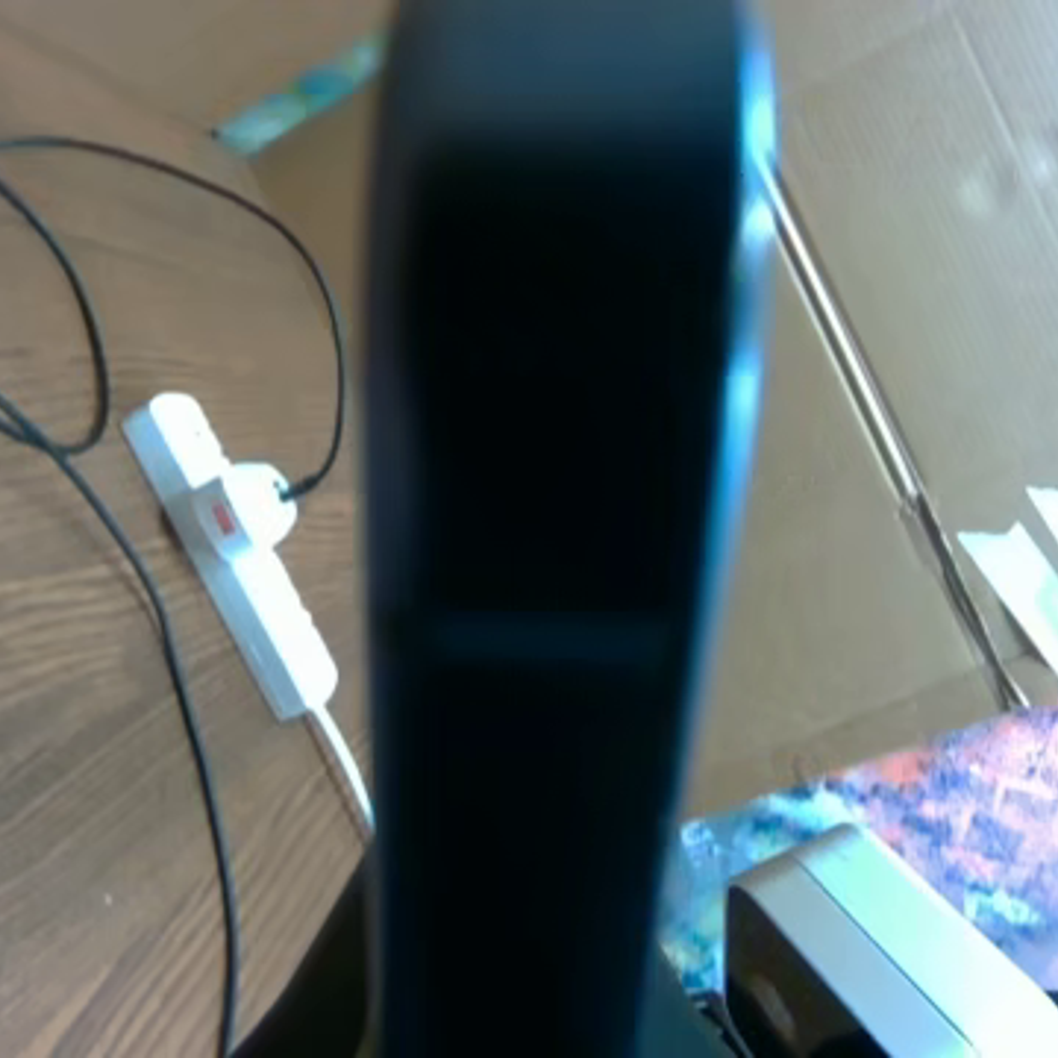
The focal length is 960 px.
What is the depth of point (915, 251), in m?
0.830
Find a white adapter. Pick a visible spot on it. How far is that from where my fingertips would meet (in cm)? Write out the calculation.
Where the fingertips would meet: pixel (438, 868), depth ≈ 9.5 cm
White adapter: pixel (221, 498), depth ≈ 53.8 cm
Forward = object depth - fingertip depth = 53.8 - 9.5 = 44.3 cm
Right of the fingertips ≈ -12.6 cm
Down from the fingertips ≈ -5.2 cm
Total distance = sqrt(forward^2 + right^2 + down^2) = sqrt(44.3^2 + (-12.6)^2 + (-5.2)^2) = 46.3 cm
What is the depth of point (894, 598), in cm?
87.2
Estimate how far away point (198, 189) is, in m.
0.826
